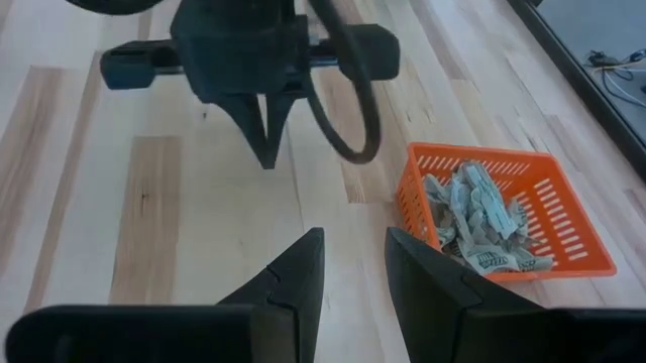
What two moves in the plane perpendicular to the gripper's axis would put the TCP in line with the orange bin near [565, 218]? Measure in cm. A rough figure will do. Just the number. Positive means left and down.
(-20, 7)
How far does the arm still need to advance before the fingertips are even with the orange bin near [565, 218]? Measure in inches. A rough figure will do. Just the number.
6
